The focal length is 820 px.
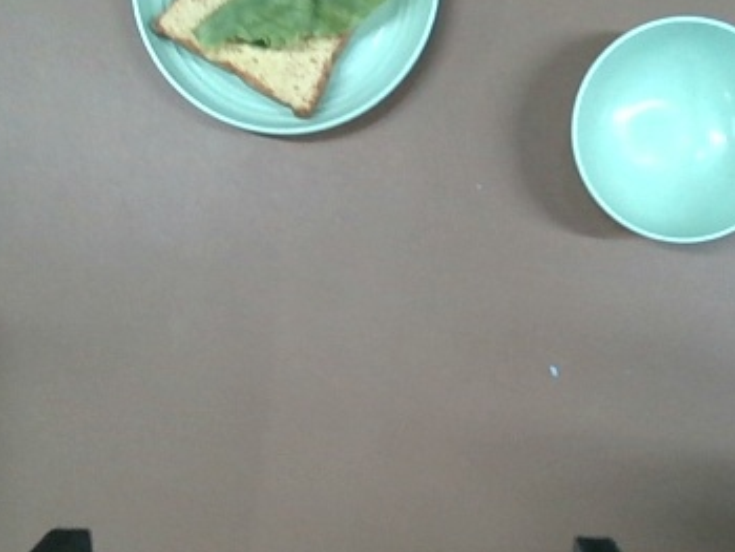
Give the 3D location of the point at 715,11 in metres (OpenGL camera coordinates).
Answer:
(0.229, 0.175, -0.529)

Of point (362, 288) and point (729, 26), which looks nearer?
point (729, 26)

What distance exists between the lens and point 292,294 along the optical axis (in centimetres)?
55.4

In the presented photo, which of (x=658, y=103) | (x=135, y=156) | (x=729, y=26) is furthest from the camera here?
(x=135, y=156)

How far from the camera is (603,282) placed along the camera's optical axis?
1.779ft

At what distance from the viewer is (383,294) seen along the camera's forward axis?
550mm

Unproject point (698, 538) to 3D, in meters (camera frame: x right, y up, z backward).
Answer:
(0.225, -0.179, -0.547)

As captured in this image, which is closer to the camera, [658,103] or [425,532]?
[658,103]

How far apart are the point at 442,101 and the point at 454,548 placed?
0.997 feet

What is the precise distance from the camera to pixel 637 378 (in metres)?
0.544

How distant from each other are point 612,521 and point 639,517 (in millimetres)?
19

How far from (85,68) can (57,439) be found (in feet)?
0.840

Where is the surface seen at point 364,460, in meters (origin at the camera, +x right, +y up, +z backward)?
(-0.002, -0.126, -0.557)

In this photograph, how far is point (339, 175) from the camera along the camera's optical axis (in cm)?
54.8

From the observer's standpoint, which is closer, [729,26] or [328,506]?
[729,26]

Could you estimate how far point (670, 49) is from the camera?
0.501 m

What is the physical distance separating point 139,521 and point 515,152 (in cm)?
36.2

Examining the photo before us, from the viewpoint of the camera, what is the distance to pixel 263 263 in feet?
1.816

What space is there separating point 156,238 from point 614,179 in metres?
0.306

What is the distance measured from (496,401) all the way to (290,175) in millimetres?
207

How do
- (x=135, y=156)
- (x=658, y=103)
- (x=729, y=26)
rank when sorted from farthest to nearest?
(x=135, y=156) → (x=658, y=103) → (x=729, y=26)

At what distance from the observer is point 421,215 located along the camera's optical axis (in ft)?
1.793

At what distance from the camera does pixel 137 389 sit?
56.3 centimetres
